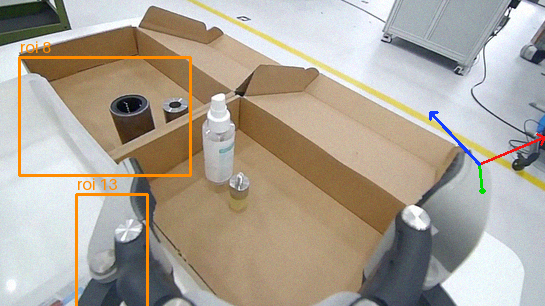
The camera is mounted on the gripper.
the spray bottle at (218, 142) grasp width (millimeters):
39
